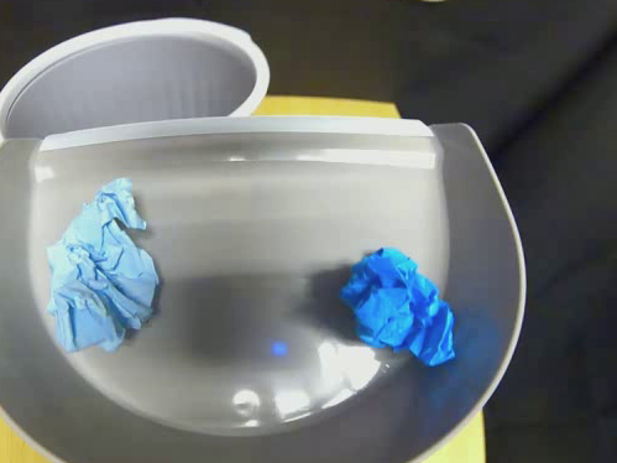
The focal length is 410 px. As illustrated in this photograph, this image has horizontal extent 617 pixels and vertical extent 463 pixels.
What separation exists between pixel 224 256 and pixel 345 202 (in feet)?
0.192

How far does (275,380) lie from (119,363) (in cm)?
6.3

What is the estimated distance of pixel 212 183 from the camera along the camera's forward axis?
163 millimetres

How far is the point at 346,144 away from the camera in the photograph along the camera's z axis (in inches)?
6.70

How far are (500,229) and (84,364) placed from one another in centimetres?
18.0

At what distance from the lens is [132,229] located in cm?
16.1

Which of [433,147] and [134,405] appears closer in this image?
[134,405]

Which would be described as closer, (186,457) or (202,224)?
(186,457)

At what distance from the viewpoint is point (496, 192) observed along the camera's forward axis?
154 mm

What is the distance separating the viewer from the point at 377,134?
6.65 inches

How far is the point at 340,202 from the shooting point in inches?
6.75

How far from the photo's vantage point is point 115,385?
12.9 cm

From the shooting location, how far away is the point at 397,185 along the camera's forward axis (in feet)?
0.576

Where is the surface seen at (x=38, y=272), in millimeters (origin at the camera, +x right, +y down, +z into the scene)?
(-124, 19, 151)

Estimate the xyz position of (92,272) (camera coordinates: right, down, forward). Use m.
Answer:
(-0.089, 0.018, 0.145)

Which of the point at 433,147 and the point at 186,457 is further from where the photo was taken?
the point at 433,147

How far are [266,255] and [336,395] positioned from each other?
69mm
